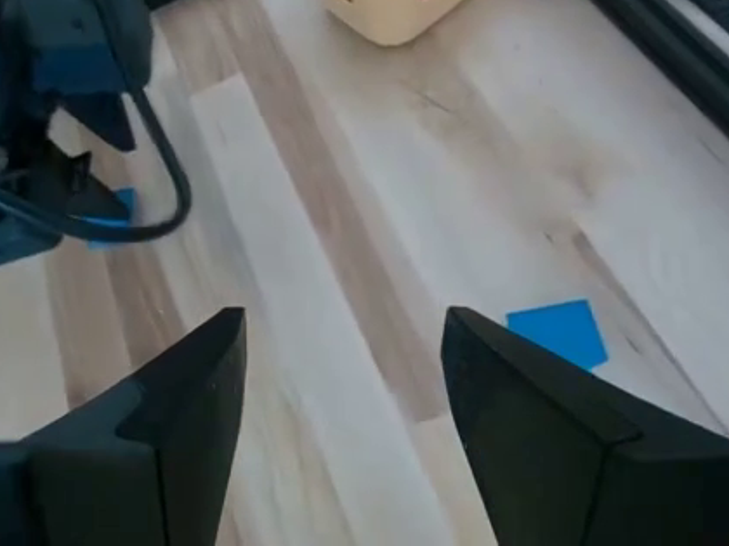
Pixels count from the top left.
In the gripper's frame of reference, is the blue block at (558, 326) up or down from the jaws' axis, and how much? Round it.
down: 8 centimeters
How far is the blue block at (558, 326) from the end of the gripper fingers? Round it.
20 centimeters
